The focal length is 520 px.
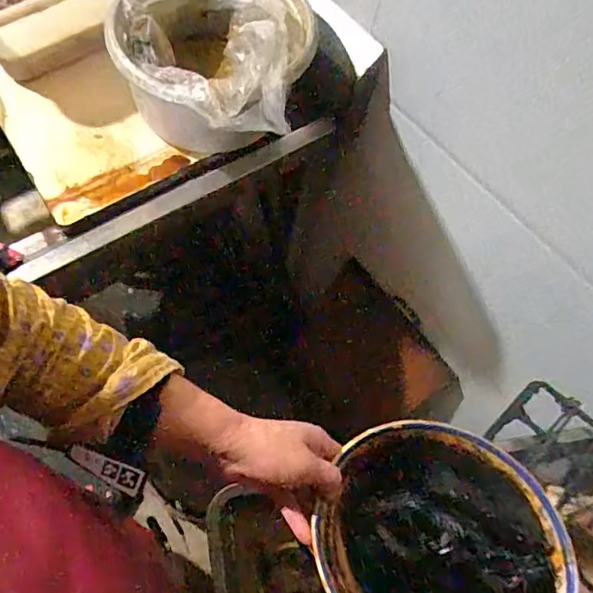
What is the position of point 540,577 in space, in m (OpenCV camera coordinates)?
(0.183, 0.220, 0.448)

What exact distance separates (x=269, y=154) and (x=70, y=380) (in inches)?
20.42

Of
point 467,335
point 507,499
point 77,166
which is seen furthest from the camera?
point 467,335

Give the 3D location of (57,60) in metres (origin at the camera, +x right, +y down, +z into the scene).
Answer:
(-0.367, -0.359, 0.746)

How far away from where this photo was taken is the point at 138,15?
2.214 ft

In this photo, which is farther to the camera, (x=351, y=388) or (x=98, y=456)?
(x=351, y=388)

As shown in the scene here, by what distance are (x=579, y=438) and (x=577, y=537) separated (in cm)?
11.4

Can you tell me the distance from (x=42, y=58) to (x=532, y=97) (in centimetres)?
69.8

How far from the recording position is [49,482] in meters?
0.354

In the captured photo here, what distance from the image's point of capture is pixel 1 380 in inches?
12.80

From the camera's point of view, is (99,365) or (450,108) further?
(450,108)

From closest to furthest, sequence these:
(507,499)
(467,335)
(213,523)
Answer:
(507,499), (213,523), (467,335)

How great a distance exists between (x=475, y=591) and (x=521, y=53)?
2.096ft

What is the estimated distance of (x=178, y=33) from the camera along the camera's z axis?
31.26 inches

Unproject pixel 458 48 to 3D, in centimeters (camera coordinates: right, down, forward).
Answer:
(20.7, -33.0, 74.5)

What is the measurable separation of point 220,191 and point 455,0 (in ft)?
1.261

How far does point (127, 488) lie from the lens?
1.310 feet

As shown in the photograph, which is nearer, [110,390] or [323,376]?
[110,390]

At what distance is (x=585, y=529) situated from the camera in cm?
55.6

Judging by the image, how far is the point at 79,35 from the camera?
2.422 feet

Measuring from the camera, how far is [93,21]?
733 millimetres

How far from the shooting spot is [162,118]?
696 millimetres

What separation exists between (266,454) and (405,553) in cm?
15.4
